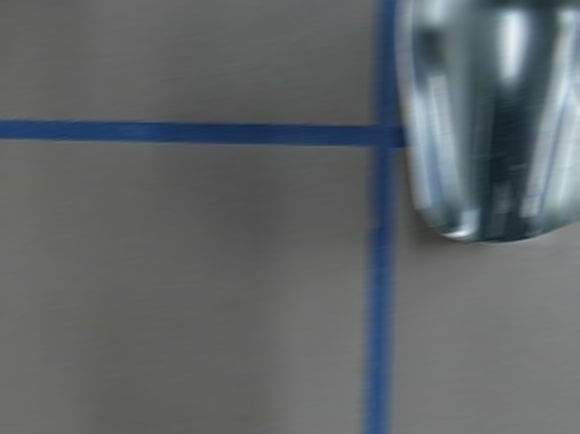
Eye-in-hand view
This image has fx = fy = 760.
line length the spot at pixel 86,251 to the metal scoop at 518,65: 22.2 centimeters
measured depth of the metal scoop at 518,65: 34.5 centimeters
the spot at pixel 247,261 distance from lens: 37.3 centimeters
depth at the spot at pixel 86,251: 37.6 centimeters
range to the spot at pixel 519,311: 36.5 centimeters
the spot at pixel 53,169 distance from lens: 38.0 centimeters
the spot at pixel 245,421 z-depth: 36.7 centimeters
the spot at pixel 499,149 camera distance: 34.9 centimeters
